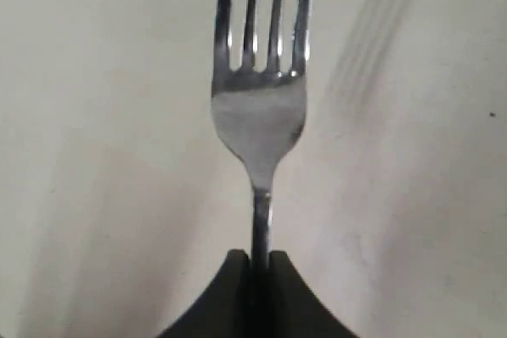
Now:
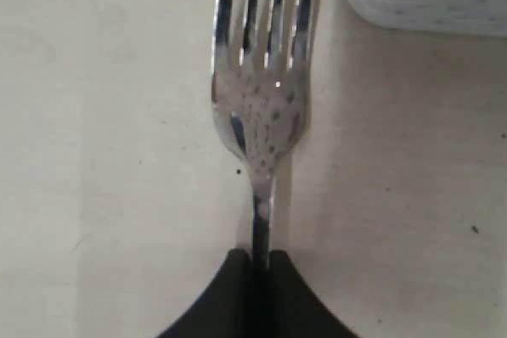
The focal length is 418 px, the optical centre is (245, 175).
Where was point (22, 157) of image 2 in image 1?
[317, 64]
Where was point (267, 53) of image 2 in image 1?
moved
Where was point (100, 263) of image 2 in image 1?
[349, 154]
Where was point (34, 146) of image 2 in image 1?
[330, 58]
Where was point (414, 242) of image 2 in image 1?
out of view
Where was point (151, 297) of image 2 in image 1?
[380, 189]
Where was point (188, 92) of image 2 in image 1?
[471, 45]
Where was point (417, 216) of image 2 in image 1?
out of view
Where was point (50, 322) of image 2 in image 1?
[295, 185]
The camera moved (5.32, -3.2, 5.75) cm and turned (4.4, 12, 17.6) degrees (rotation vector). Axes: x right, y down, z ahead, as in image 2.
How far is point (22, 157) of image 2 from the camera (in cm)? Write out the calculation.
In image 1: (317, 64)
Lens distortion: small
Corrected for the turn = (317, 64) rotated by (-4.4, -12, -17.6) degrees = (198, 95)
Parallax in x = 198 - 22 = 176 px
Pixels from centre = 198 - 245 = -47 px
Depth = (focal length * move right - pixels from centre * move ahead) / parallax = (418 * 5.32 - (-47) * 5.75) / 176 = (2223.76 - (-270.25)) / 176 = 2494.01 / 176 = 14.2 cm
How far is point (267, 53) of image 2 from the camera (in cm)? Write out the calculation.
In image 1: it moved, so can't triangulate
Estimated depth ≈ 11.8 cm
